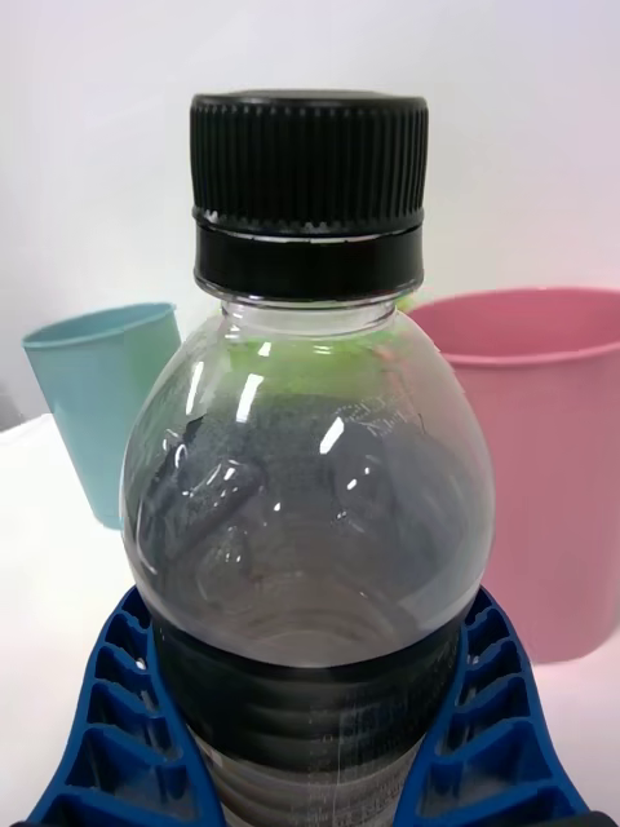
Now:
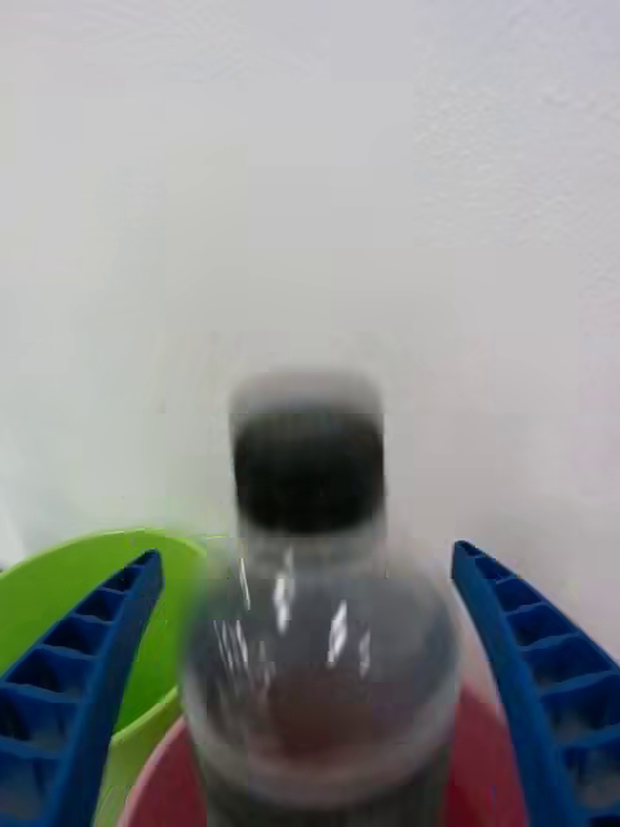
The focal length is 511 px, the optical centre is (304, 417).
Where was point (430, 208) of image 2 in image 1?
out of view
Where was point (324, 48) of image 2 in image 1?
out of view
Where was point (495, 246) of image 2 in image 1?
out of view
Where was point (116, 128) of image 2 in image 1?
out of view
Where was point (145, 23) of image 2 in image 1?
out of view
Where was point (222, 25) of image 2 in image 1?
out of view
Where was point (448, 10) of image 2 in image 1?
out of view
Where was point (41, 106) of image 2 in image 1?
out of view
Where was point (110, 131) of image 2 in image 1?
out of view
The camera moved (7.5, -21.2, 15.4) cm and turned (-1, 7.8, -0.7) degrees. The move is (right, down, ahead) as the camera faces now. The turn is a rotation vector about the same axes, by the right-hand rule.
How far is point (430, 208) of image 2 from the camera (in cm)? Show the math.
In image 1: out of view, so can't triangulate
Estimated depth ≈ 19.1 cm
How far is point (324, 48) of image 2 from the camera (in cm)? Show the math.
In image 1: out of view, so can't triangulate
Estimated depth ≈ 18.5 cm
